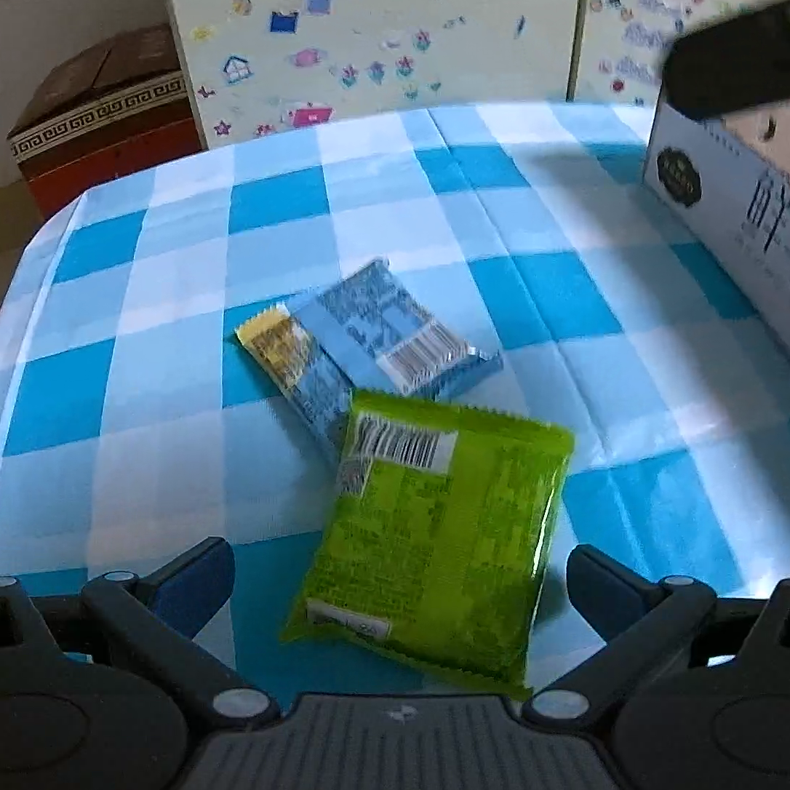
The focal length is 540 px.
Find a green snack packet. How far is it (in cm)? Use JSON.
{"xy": [440, 540], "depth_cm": 14.4}
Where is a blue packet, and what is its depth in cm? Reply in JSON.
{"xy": [374, 337], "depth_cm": 19.0}
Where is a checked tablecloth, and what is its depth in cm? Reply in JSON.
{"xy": [345, 228], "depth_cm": 25.2}
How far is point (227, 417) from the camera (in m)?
0.19
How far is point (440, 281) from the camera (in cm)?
22.8
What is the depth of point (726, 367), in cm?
19.7
